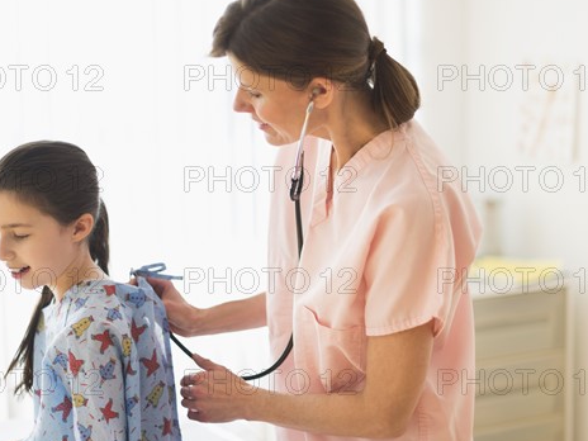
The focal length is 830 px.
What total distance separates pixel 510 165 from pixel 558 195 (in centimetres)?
26

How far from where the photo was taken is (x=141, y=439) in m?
1.26

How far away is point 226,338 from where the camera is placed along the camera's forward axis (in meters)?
2.81

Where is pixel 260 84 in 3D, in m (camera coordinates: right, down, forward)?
(-0.05, -0.20, 1.23)

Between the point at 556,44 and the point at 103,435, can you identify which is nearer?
the point at 103,435

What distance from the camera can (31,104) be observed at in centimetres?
242

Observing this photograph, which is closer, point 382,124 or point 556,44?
point 382,124

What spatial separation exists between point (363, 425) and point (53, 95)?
5.25ft

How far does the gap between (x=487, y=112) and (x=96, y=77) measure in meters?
1.44

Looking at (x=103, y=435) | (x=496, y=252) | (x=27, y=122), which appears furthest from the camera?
(x=496, y=252)

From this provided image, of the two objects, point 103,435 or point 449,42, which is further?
point 449,42

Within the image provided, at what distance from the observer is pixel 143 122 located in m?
2.57

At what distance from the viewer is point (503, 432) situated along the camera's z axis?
104 inches

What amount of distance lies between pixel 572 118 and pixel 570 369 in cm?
82

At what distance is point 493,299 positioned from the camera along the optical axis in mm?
2535

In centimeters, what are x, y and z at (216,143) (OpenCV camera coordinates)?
(-25, -25, 270)

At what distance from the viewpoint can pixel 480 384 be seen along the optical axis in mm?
2567

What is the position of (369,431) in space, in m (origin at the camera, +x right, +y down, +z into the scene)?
(0.11, 0.31, 1.23)

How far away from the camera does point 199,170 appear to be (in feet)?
8.75

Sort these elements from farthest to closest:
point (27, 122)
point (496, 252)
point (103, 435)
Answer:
point (496, 252)
point (27, 122)
point (103, 435)

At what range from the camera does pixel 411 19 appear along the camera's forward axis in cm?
301

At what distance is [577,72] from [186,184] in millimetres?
1301

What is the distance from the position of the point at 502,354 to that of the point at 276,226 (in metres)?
1.36
